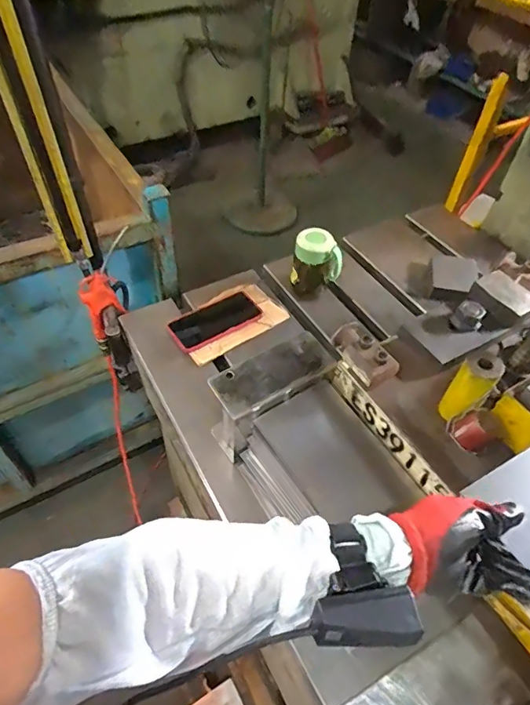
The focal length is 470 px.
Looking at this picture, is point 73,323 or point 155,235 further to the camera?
point 73,323

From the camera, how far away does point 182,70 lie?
240.5 cm

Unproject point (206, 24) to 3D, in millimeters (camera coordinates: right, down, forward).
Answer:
(-270, -1498, 2124)

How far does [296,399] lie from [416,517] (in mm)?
263

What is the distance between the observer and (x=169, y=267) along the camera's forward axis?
1136mm

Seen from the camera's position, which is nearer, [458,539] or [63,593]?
[63,593]

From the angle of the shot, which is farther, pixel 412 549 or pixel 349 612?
pixel 412 549

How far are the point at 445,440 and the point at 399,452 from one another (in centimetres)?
6.6

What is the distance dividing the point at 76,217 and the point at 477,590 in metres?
0.753

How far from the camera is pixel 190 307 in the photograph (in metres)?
0.868

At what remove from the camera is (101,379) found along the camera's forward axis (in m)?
1.324

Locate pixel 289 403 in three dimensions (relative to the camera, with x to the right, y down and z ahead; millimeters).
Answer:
(32, 68, 627)

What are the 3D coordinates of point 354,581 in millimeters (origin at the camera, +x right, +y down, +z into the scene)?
(62, 160, 328)

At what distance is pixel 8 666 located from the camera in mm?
230

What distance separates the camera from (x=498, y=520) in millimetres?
410

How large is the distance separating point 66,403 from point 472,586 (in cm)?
118.7

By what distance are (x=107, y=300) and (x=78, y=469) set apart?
946mm

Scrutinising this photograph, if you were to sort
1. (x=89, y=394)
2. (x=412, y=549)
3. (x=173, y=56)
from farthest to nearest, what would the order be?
(x=173, y=56) > (x=89, y=394) > (x=412, y=549)

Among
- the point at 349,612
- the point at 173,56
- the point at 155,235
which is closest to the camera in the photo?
the point at 349,612

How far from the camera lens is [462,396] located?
0.546 meters

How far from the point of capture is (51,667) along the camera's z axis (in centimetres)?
24.6

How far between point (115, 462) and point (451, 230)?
4.174ft

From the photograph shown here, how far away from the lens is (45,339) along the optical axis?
1.161m
